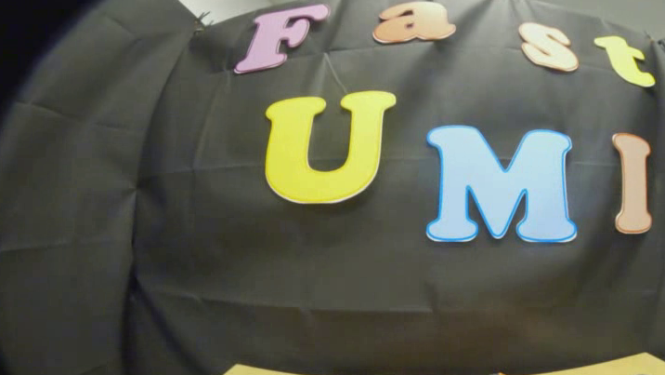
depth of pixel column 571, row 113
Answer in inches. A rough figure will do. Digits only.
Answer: 23
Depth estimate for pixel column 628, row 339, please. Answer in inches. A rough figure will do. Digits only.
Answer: 15
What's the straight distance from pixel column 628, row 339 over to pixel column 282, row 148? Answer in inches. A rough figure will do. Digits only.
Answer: 44
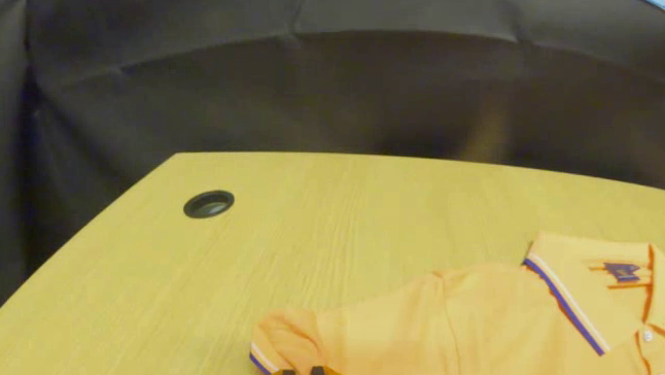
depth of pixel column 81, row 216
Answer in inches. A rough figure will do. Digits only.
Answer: 25
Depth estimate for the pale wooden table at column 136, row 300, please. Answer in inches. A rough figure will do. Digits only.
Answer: 8
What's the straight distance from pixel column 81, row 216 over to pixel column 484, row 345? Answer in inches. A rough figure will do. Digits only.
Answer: 33
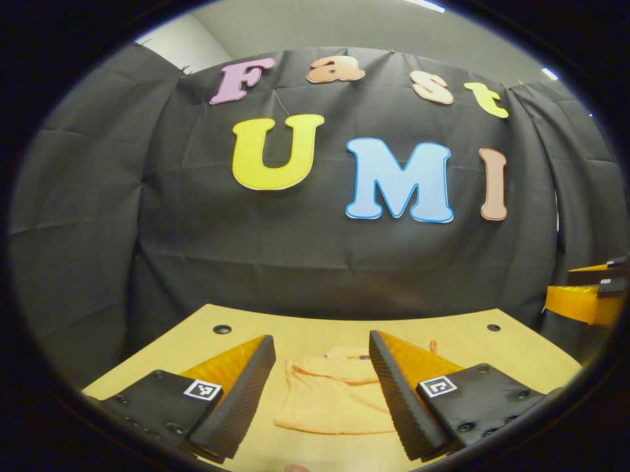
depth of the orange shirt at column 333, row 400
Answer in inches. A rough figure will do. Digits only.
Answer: 11
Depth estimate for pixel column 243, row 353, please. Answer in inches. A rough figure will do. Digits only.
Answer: 4
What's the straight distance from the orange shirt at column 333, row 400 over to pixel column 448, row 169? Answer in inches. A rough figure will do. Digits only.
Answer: 32
